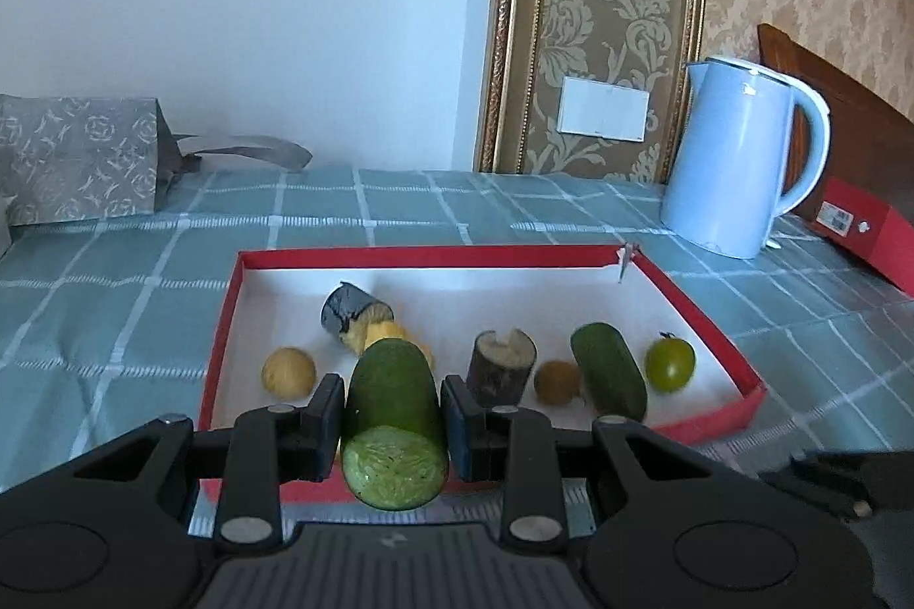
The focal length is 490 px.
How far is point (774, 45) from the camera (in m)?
0.725
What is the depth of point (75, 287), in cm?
33.2
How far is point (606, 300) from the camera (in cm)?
37.3
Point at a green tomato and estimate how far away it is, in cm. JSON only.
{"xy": [669, 359], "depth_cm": 26.7}
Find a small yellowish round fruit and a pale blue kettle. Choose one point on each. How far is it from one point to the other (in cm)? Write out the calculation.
Small yellowish round fruit: pixel (289, 370), depth ≈ 24.7 cm
Pale blue kettle: pixel (724, 198), depth ≈ 48.3 cm
Difference across the image ≈ 46.4 cm
Depth difference = 48.3 − 24.7 = 23.6 cm
Total distance = √(difference across the image² + depth difference²) = √(46.4² + 23.6²) = 52.1 cm
